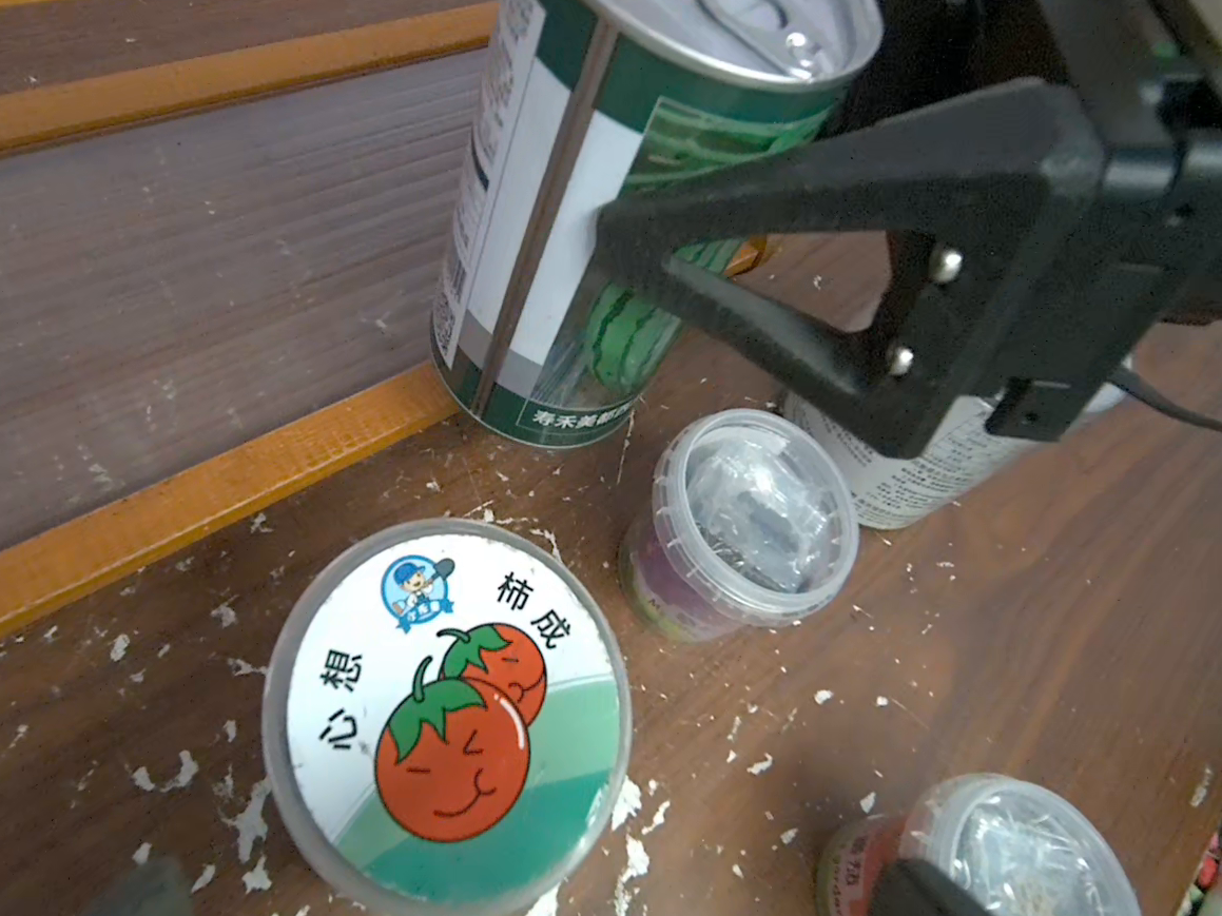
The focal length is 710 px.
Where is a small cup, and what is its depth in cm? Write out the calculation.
Position in the image: (741, 540)
Endpoints: (714, 414), (753, 625)
Size in pixels = sqrt((753 - 714)^2 + (625 - 414)^2) = 215 px
Actual size ≈ 6.7 cm
Depth = focal length * actual size / size in pixels = 710 * 6.7 / 215 = 22.1 cm
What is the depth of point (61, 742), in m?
0.209
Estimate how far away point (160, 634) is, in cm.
22.8
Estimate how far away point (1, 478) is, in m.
0.233
